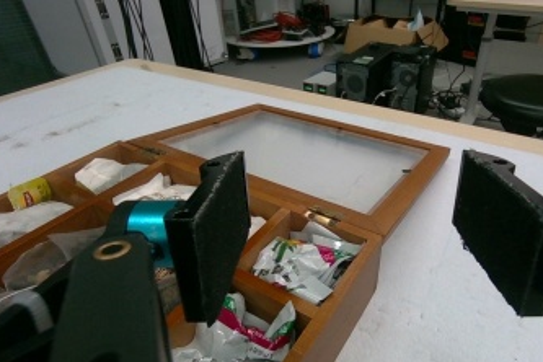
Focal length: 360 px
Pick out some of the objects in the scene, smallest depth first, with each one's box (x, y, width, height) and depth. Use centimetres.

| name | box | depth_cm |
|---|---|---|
| white snack packet | [253, 238, 76, 52] | 19.5 |
| clear plastic bag | [3, 228, 101, 62] | 21.3 |
| yellow can | [8, 178, 43, 32] | 26.0 |
| white snack packet | [113, 173, 83, 32] | 27.8 |
| white snack packet | [75, 158, 72, 36] | 29.6 |
| cardboard box | [344, 16, 104, 38] | 242.5 |

